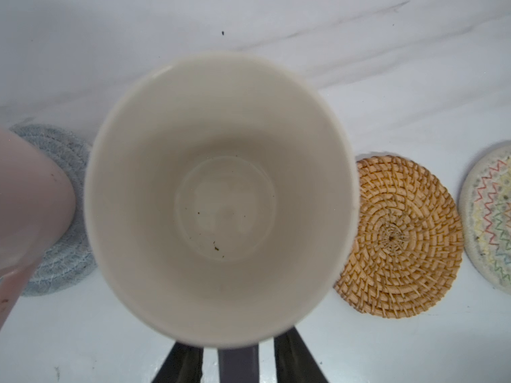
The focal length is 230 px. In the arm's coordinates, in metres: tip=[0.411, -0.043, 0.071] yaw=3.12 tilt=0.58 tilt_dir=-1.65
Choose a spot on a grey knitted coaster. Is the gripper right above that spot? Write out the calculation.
Grey knitted coaster: pixel (69, 263)
Where the gripper would land: (237, 326)
Gap right in the image ≈ -0.108 m
Gap up in the image ≈ 0.016 m
Image right, in the arm's axes = (cos(yaw), sin(yaw)) = (cos(3.12), sin(3.12)) = (-1.000, 0.022)
Image up, in the arm's axes = (-sin(yaw), cos(yaw)) = (-0.022, -1.000)
Move = gap right × image right + gap up × image up = -0.108 × (-1.000, 0.022) + 0.016 × (-0.022, -1.000) = (0.108, -0.018) m
Target = tip + move = (0.411, -0.043) + (0.108, -0.018) = (0.519, -0.061) m
Distance to move = √(0.108² + (-0.018)²) = 0.109 m
Lined up (within 0.02 m)? 0.109 ≥ 0.02, so no
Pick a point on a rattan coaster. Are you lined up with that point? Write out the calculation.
Rattan coaster: pixel (402, 267)
Where the gripper would land: (237, 326)
Gap right in the image ≈ 0.119 m
Gap up in the image ≈ 0.010 m
Image right, in the arm's axes = (cos(yaw), sin(yaw)) = (cos(3.12), sin(3.12)) = (-1.000, 0.022)
Image up, in the arm's axes = (-sin(yaw), cos(yaw)) = (-0.022, -1.000)
Move = gap right × image right + gap up × image up = 0.119 × (-1.000, 0.022) + 0.010 × (-0.022, -1.000) = (-0.119, -0.007) m
Target = tip + move = (0.411, -0.043) + (-0.119, -0.007) = (0.292, -0.050) m
Distance to move = √((-0.119)² + (-0.007)²) = 0.119 m
Lined up (within 0.02 m)? 0.119 ≥ 0.02, so no
